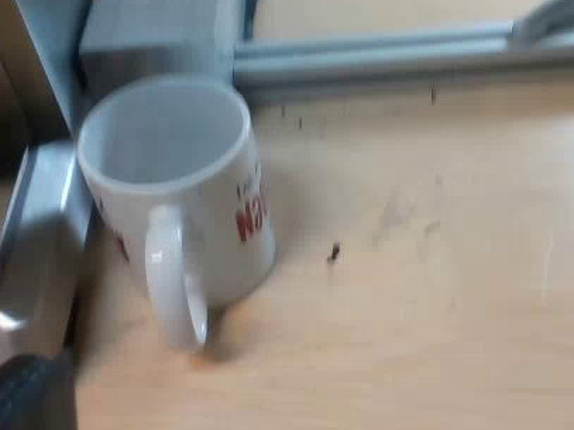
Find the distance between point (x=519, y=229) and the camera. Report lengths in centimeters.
46.2 cm.

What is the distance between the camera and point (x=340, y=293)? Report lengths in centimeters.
44.6 cm.

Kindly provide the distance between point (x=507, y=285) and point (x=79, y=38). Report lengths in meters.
0.278 m.

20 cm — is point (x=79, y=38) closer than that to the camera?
Nope.

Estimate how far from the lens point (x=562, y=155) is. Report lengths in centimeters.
49.7 cm.

